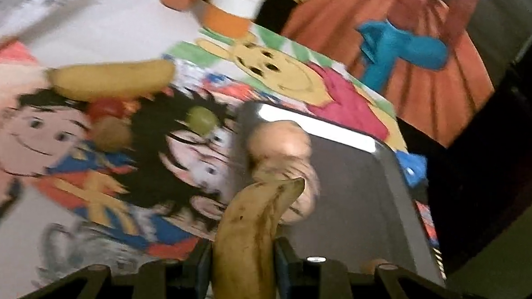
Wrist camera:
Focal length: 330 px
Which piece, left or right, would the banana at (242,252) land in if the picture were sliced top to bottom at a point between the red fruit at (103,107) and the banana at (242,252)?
Right
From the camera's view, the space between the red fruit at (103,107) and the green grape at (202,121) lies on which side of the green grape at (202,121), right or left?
Left
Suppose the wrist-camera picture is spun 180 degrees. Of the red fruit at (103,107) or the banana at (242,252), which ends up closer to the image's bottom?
The red fruit
